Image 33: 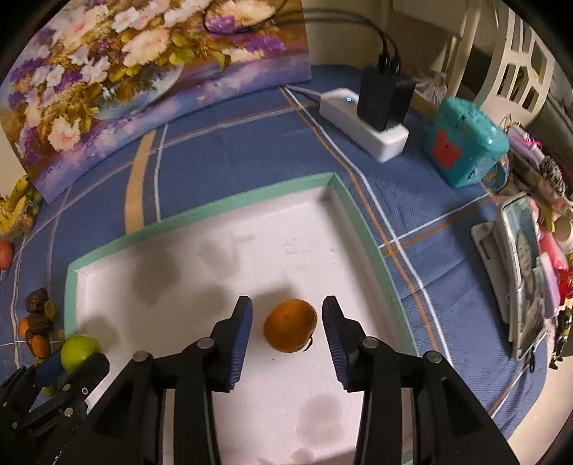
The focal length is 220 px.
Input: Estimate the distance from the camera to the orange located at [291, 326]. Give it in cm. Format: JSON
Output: {"result_cm": 12.0}
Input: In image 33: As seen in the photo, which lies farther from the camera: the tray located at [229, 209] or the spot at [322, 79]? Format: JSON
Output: {"result": "spot at [322, 79]"}
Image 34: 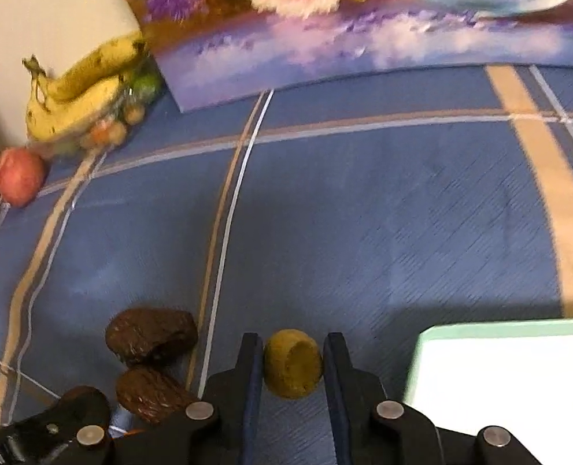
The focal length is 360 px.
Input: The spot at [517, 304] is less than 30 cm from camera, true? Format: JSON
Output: {"result": true}
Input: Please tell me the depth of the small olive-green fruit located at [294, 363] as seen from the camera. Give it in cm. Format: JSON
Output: {"result_cm": 11.2}
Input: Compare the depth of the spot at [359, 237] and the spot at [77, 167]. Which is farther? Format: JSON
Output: {"result": "spot at [77, 167]"}
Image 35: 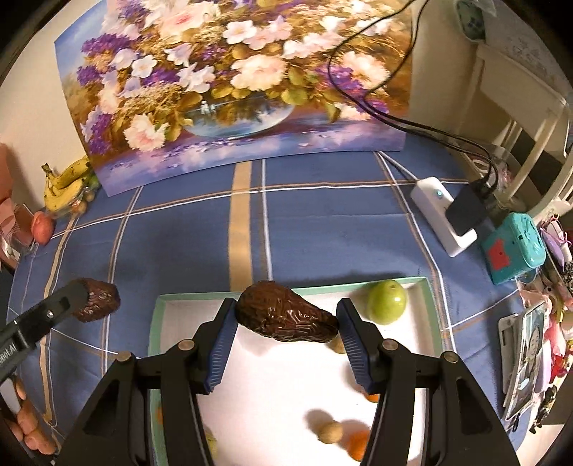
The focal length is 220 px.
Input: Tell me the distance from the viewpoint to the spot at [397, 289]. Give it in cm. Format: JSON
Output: {"result_cm": 17.3}
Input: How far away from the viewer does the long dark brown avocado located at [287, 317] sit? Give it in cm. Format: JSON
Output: {"result_cm": 10.2}
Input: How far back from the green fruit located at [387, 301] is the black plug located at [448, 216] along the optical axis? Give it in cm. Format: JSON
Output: {"result_cm": 5.2}
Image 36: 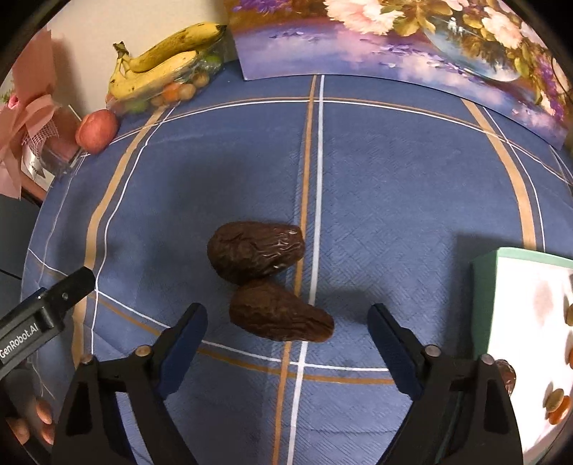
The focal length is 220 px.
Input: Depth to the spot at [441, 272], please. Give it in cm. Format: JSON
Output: {"result_cm": 11.6}
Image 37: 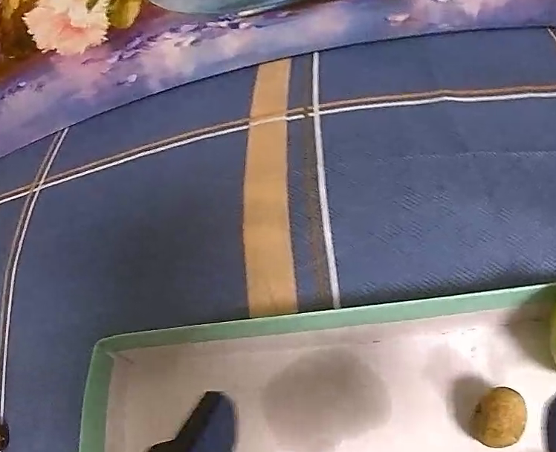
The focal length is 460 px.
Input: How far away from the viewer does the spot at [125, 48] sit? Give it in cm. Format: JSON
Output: {"result_cm": 34.0}
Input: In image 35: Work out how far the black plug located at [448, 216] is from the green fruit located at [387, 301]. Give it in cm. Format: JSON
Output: {"result_cm": 15.8}
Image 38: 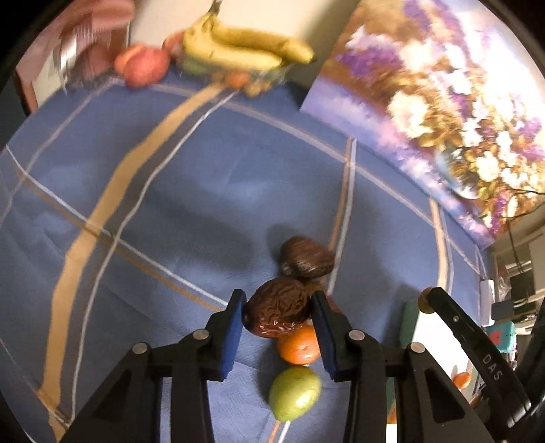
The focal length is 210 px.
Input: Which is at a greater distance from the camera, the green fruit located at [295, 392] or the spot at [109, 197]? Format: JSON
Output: {"result": "spot at [109, 197]"}
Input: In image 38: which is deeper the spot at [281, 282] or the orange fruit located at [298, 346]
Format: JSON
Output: {"result": "orange fruit located at [298, 346]"}
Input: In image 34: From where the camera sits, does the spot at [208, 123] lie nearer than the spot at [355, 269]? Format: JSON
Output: {"result": false}
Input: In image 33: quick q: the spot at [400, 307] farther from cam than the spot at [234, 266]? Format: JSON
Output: {"result": false}
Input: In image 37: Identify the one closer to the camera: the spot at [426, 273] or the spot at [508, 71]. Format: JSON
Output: {"result": "spot at [426, 273]"}
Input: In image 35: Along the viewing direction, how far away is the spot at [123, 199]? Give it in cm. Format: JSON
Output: {"result_cm": 32.8}
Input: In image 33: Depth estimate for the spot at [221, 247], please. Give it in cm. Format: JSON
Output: {"result_cm": 17.8}
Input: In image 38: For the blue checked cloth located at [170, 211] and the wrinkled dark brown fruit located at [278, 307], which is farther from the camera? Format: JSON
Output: {"result": "blue checked cloth"}
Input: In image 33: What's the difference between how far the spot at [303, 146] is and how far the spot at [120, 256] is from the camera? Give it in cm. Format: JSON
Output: {"result_cm": 5.2}
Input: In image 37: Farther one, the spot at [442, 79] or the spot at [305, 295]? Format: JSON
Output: {"result": "spot at [442, 79]"}
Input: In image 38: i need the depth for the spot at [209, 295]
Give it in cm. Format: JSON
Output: {"result_cm": 15.7}
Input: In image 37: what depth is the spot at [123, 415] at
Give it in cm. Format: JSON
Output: {"result_cm": 21.9}
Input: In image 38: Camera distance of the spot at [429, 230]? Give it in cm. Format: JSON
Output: {"result_cm": 27.6}
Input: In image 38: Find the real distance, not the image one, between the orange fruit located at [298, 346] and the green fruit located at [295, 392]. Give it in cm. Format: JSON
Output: {"result_cm": 3.7}
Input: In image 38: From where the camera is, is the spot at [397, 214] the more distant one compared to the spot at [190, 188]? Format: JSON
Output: {"result": true}
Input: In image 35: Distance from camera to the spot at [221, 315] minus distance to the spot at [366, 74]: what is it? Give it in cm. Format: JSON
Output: {"result_cm": -13.5}
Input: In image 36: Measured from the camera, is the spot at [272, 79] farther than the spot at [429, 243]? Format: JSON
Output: {"result": true}
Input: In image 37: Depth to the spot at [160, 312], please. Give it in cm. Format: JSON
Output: {"result_cm": 24.7}
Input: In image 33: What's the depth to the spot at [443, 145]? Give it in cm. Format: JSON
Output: {"result_cm": 17.9}
